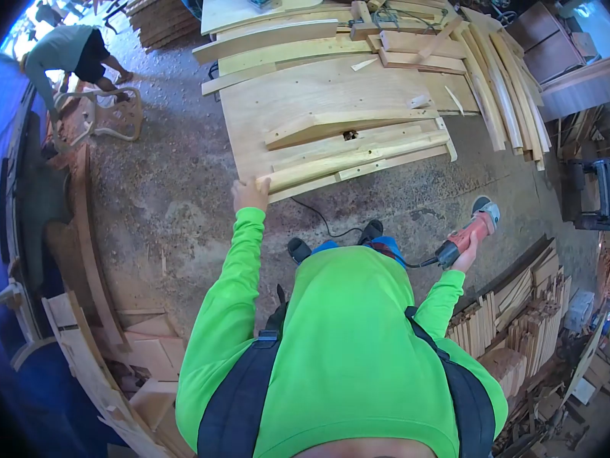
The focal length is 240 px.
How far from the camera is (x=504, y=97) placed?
58.8 cm

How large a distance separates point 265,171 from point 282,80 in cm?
31.5

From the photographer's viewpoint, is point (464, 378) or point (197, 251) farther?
point (197, 251)

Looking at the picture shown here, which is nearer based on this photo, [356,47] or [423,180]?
[356,47]

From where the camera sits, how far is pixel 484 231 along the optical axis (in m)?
0.47

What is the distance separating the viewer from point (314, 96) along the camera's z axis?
66.2 cm

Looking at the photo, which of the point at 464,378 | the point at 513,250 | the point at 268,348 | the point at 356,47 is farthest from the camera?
the point at 513,250

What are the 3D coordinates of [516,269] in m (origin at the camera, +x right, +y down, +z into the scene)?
(1.786, 0.368, 1.361)

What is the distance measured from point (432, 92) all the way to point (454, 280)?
0.71 metres

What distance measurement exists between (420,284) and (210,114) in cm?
186.4

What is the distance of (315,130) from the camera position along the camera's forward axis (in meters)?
0.65

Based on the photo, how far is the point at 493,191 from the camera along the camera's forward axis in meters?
1.40

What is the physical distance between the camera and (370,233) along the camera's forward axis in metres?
1.46

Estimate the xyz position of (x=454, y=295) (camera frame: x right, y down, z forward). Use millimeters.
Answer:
(350, 160, 454)

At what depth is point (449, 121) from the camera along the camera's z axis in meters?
1.41

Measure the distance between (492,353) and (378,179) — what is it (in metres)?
1.73

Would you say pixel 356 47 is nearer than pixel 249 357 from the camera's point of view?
No

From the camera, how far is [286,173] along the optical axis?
2.046 feet

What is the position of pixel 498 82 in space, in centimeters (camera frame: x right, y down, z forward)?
(82.3, -62.4, 58.6)

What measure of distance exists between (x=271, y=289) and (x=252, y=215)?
99.4 centimetres

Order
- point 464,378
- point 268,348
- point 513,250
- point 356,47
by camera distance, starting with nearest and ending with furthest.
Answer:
point 464,378
point 268,348
point 356,47
point 513,250

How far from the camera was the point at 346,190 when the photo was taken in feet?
4.79

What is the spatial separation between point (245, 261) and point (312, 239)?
38.17 inches
